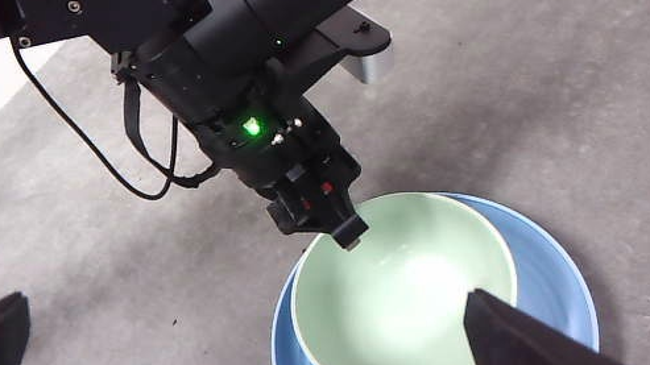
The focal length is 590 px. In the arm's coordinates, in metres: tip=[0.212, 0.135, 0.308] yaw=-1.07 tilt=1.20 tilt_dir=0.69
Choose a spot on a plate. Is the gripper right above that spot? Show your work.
Plate: at (558, 301)
Where the gripper would land: below the picture
Error right in the picture ≈ 0.079 m
Error up in the picture ≈ 0.132 m
Picture right, in the arm's axes = (cos(yaw), sin(yaw)) = (cos(-1.07), sin(-1.07)) = (0.480, -0.877)
Picture up, in the arm's axes = (-sin(yaw), cos(yaw)) = (0.877, 0.480)
Move = error right × picture right + error up × picture up = 0.079 × (0.480, -0.877) + 0.132 × (0.877, 0.480) = (0.154, -0.006) m
New position = tip + move = (0.212, 0.135) + (0.154, -0.006) = (0.366, 0.129) m
Distance to move = √(0.154² + (-0.006)²) = 0.154 m
Lined up (within 0.02 m)? 0.154 ≥ 0.02, so no
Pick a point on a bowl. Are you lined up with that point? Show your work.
Bowl: at (401, 294)
Where the gripper would land: below the picture
Error right in the picture ≈ -0.012 m
Error up in the picture ≈ 0.162 m
Picture right, in the arm's axes = (cos(yaw), sin(yaw)) = (cos(-1.07), sin(-1.07)) = (0.480, -0.877)
Picture up, in the arm's axes = (-sin(yaw), cos(yaw)) = (0.877, 0.480)
Move = error right × picture right + error up × picture up = -0.012 × (0.480, -0.877) + 0.162 × (0.877, 0.480) = (0.136, 0.088) m
New position = tip + move = (0.212, 0.135) + (0.136, 0.088) = (0.348, 0.223) m
Distance to move = √(0.136² + 0.088²) = 0.162 m
Lined up (within 0.02 m)? 0.162 ≥ 0.02, so no
